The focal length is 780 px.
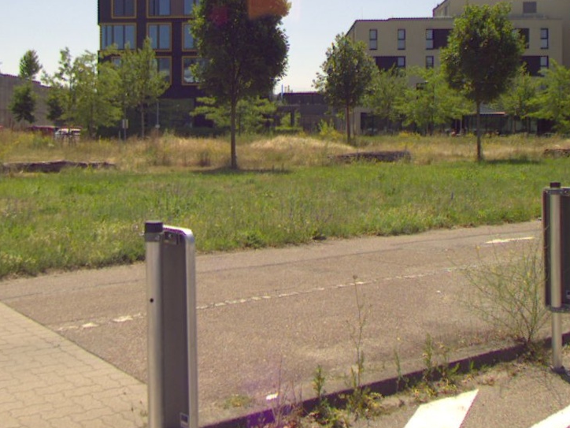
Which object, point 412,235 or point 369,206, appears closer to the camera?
point 412,235

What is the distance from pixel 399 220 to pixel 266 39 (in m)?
16.3

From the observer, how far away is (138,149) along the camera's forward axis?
101ft

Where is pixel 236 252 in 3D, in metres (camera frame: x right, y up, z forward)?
(-0.55, -0.40, 8.54)

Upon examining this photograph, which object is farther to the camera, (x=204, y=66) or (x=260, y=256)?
(x=204, y=66)

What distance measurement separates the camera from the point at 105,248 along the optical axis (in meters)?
7.92

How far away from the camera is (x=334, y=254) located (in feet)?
28.3

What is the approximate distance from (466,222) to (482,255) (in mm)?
2708

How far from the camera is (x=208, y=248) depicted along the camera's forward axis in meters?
8.66

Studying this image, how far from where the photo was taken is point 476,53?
32.4 metres

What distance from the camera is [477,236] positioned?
1020cm

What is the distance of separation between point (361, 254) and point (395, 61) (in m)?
68.7

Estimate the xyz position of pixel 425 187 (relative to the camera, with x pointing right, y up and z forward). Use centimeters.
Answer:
(296, 58, 1709)

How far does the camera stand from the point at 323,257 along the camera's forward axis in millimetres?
8406

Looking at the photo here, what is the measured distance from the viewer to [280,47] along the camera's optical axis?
26037 mm

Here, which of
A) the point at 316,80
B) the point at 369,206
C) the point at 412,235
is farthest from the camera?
the point at 316,80

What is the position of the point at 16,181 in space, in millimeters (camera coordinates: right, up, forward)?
(-6515, 734, 18496)

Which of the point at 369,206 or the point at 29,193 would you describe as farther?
the point at 29,193

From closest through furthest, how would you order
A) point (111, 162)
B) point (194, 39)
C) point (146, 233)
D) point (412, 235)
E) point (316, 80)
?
point (146, 233) → point (412, 235) → point (111, 162) → point (194, 39) → point (316, 80)

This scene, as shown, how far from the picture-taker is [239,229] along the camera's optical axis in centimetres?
914

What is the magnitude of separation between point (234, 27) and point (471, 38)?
37.4ft

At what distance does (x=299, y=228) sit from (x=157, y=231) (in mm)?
1840

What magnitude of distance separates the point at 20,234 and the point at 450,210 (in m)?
6.08
